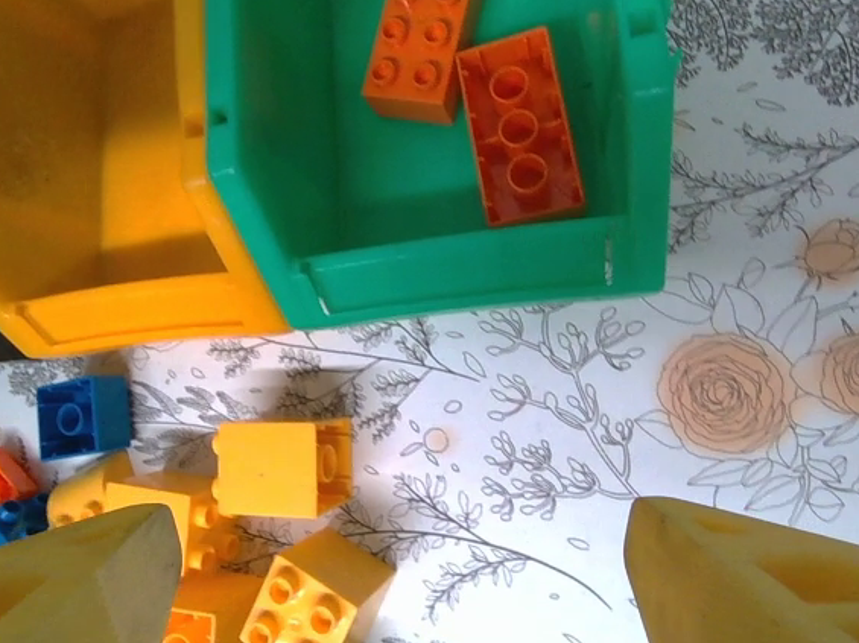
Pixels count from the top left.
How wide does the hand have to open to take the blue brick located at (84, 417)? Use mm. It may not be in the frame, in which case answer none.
38 mm.
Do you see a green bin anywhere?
Yes.
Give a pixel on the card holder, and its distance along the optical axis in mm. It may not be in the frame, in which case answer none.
none
